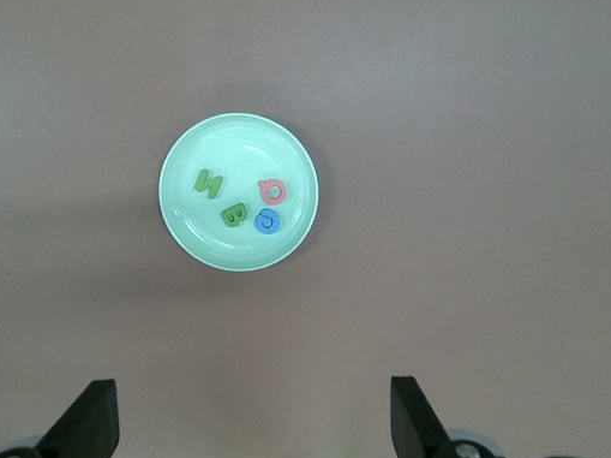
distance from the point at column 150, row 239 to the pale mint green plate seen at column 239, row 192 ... 13.5 cm.
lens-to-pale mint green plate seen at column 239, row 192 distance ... 59.4 cm.
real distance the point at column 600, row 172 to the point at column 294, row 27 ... 43.0 cm.
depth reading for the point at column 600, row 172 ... 60.6 cm.
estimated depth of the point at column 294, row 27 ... 55.7 cm.
